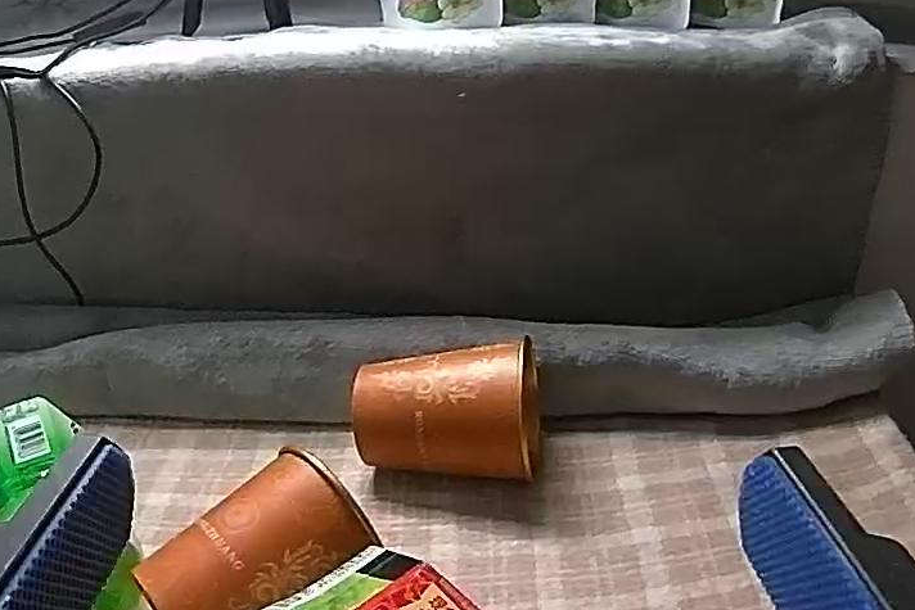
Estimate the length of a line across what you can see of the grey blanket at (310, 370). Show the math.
True size ≈ 5.7 cm
Opposite edges: (309, 317), (311, 421)
Apparent size = sqrt((311 - 309)^2 + (421 - 317)^2) = 104 px
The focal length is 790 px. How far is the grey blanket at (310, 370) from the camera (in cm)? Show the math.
Depth = focal length * true size / apparent size = 790 * 5.7 / 104 = 43.3 cm
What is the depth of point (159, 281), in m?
0.446
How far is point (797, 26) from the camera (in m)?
0.424
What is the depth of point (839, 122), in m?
0.406
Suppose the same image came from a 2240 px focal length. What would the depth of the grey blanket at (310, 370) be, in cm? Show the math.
Depth = focal length * true size / apparent size = 2240 * 5.7 / 104 = 122.8 cm
